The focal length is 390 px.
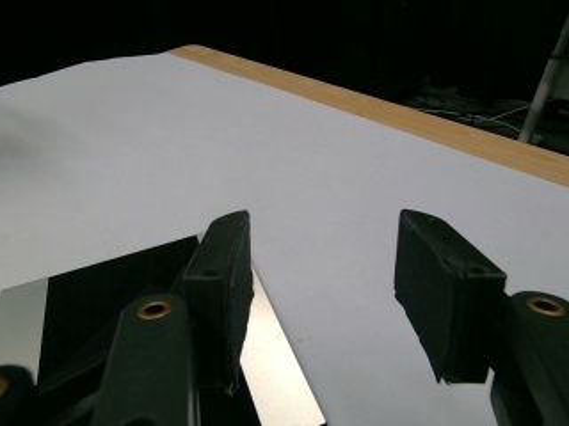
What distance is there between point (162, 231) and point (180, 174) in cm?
7.9

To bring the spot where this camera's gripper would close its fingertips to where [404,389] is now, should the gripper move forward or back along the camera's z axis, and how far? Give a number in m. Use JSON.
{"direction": "forward", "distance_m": 0.084}

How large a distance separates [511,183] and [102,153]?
386mm

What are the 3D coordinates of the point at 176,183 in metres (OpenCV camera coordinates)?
(-0.096, -0.026, 0.347)

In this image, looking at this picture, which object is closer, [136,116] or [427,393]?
[427,393]

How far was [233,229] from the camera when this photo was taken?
0.304ft

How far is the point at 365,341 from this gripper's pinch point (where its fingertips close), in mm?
130

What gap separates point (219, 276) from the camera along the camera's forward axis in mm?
72

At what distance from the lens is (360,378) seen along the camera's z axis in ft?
0.661

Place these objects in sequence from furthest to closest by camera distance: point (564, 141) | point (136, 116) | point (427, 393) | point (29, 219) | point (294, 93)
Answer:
point (564, 141) > point (294, 93) > point (136, 116) > point (29, 219) > point (427, 393)

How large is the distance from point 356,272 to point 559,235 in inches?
6.13

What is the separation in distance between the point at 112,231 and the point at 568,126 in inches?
80.67

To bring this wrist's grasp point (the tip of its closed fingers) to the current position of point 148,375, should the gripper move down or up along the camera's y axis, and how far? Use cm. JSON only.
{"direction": "down", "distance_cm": 1.7}

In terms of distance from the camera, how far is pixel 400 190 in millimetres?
326

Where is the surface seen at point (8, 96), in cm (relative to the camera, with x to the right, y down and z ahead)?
(-36.6, -15.4, 51.3)

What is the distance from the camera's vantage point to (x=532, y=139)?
5.275 ft

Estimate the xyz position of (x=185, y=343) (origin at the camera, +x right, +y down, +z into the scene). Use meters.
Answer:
(-0.016, 0.021, 0.061)

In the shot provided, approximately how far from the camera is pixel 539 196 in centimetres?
31.3

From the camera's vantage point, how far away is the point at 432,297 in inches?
3.09

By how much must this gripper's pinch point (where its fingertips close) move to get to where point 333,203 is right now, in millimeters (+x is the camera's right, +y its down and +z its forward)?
(29, -14, 203)

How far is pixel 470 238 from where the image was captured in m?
0.277

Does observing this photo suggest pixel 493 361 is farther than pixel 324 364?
No

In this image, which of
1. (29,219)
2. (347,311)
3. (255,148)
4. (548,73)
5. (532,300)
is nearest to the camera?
(532,300)

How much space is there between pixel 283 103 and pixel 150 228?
243 millimetres

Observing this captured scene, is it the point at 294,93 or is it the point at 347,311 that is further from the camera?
the point at 294,93

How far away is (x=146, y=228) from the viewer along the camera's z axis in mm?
301

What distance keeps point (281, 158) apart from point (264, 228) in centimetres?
10.0
